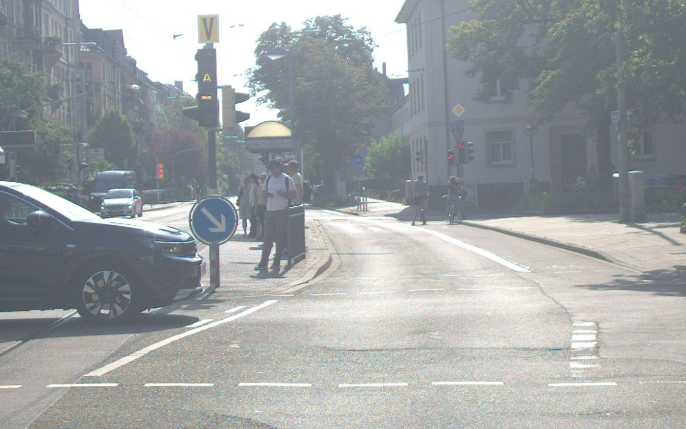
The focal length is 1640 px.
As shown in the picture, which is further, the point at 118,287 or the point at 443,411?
the point at 118,287

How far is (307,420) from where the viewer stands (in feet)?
33.4

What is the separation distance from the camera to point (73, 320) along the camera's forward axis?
676 inches

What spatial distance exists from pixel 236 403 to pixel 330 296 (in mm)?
10043

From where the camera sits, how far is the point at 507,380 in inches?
476

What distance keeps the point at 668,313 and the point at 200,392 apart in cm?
743

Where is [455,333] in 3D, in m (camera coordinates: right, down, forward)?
(1.08, 1.13, 15.75)

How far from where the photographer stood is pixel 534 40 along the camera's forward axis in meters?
76.4

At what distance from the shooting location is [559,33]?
69.5 meters

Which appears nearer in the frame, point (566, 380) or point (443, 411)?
point (443, 411)

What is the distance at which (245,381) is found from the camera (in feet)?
39.7

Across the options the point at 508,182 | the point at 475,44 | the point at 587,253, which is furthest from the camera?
the point at 508,182

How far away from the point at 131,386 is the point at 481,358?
305 centimetres

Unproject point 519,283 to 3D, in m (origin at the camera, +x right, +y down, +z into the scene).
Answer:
(2.55, 0.99, 23.82)

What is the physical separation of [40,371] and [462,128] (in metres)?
65.5

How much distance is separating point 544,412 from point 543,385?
1389mm

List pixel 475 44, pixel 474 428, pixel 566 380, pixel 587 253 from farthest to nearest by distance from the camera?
pixel 475 44, pixel 587 253, pixel 566 380, pixel 474 428

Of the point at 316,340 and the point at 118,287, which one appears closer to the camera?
the point at 316,340

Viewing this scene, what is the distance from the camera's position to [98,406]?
10.9 meters

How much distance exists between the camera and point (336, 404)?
35.8ft

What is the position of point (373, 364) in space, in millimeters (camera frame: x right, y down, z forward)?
(246, 1214, 13369)

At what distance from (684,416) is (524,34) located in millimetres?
60117

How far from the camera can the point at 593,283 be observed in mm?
23310
